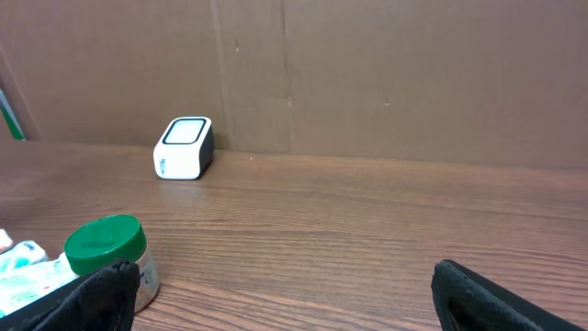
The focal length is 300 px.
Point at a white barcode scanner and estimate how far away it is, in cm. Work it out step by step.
Pixel: (185, 148)
Edges: (155, 148), (213, 148)
Apparent size = 213 − 155 = 58 px
Real size ≈ 11.0 cm
Distance = focal length × real size ÷ apparent size = 300 × 11.0 ÷ 58 = 56.9 cm
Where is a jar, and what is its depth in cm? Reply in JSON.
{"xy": [108, 239], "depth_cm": 27.8}
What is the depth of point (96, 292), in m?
0.08
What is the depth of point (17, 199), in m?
0.53
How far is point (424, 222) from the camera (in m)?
0.41
